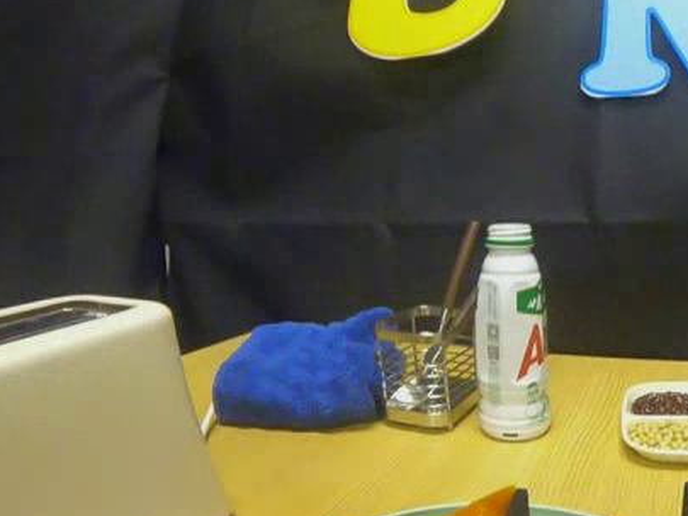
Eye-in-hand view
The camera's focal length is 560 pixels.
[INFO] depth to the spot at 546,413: 45.1 cm.
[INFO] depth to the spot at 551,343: 67.9 cm.
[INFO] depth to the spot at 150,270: 115.1 cm.
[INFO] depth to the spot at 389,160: 79.8 cm.
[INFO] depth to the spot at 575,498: 33.3 cm.
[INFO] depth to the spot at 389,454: 44.9 cm.
